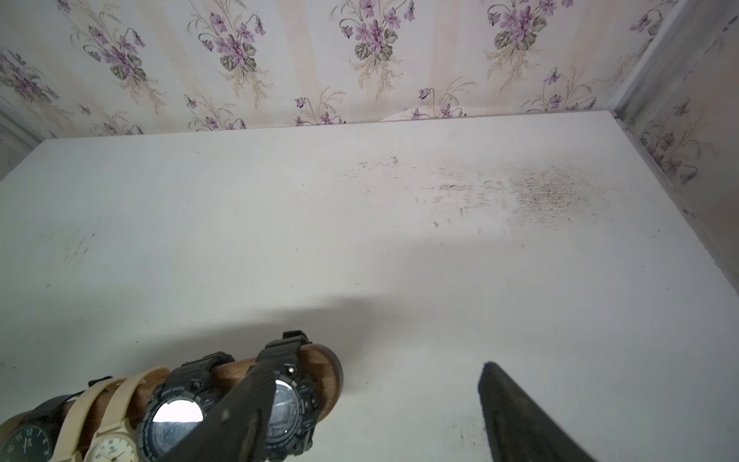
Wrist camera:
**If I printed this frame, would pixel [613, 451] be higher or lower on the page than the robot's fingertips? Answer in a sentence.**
Pixel [613, 451] is lower in the frame.

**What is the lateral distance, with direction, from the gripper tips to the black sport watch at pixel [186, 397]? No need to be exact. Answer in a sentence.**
Taken left-right from the claw, the black sport watch at pixel [186, 397] is located 13 cm left.

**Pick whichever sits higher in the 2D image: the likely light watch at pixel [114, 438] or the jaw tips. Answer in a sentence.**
The jaw tips are higher in the 2D image.

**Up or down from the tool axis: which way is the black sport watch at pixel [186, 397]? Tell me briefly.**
Go down.

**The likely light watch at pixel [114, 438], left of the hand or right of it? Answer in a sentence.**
For alignment with the likely light watch at pixel [114, 438], the direction of travel is left.

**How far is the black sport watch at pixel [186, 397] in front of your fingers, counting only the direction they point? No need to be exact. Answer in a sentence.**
Ignoring sideways offset, the black sport watch at pixel [186, 397] is ahead of the fingertips along the approach axis by 4 cm.

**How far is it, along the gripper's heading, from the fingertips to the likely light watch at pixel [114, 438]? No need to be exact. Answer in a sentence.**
The approach depth from the fingertips to the likely light watch at pixel [114, 438] is about 3 cm.

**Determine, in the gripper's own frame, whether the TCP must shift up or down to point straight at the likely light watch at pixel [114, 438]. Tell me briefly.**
Go down.

